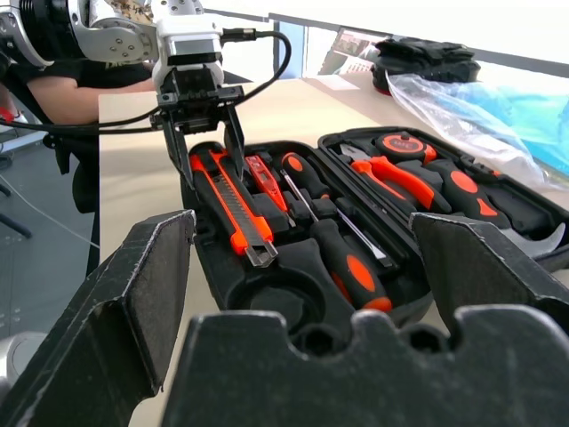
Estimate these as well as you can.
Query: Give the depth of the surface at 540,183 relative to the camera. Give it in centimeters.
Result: around 37.9 centimeters
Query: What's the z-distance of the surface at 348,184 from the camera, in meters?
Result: around 0.313 meters
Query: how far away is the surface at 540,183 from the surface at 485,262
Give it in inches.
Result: around 15.5 inches
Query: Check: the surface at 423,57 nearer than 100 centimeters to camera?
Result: yes
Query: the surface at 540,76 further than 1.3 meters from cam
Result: no
